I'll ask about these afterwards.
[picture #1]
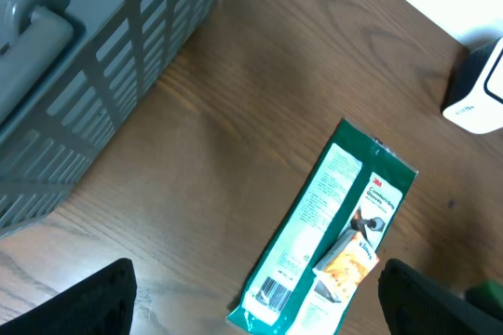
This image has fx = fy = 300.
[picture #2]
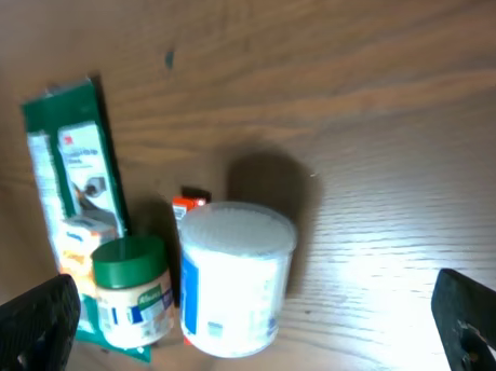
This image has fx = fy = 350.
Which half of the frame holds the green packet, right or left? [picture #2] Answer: left
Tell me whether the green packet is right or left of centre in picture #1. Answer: right
